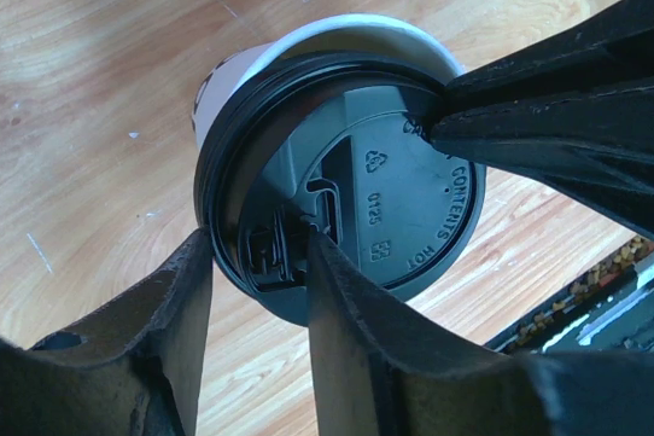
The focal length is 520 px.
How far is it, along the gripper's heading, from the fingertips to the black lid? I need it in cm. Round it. 1cm
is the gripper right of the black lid no
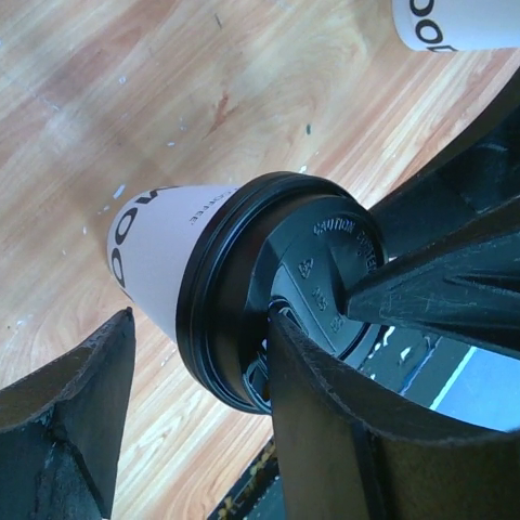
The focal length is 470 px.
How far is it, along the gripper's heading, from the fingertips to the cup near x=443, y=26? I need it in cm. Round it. 22cm
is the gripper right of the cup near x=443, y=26 no
